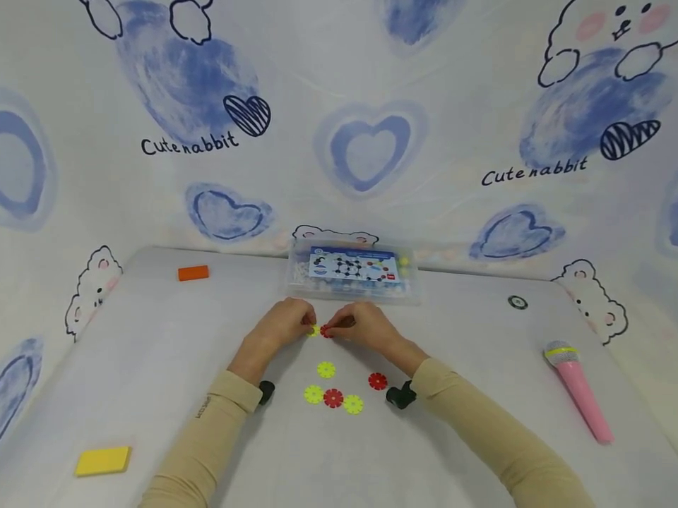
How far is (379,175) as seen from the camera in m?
0.581

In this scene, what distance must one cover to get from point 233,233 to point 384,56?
18.19 inches

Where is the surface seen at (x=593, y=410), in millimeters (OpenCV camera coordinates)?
(418, 287, 573)

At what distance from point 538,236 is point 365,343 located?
1.597ft

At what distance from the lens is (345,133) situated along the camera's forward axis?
0.499 metres

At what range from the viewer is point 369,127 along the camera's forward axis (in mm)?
509

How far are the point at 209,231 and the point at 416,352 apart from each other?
0.500m

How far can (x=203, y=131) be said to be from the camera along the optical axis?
0.498 metres

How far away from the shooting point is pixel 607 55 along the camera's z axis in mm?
486

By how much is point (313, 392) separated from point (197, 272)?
36.9 centimetres

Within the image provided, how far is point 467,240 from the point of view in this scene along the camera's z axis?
758mm

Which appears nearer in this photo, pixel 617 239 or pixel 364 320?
pixel 364 320

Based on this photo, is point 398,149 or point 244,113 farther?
point 398,149

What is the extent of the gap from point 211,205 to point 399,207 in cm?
37.3

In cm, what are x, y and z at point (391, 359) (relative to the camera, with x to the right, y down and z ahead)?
(8.1, 18.3, 51.8)

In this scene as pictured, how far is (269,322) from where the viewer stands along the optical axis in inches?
20.09

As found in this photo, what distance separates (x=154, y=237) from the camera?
0.690 metres

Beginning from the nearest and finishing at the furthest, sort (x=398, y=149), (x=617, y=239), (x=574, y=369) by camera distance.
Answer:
(x=398, y=149) < (x=574, y=369) < (x=617, y=239)

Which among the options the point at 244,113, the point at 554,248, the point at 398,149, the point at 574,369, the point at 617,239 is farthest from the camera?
the point at 554,248

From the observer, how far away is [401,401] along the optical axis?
1.678ft

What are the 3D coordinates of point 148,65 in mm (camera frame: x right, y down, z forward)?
(-252, -278, 416)

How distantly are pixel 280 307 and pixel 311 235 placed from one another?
0.257 meters
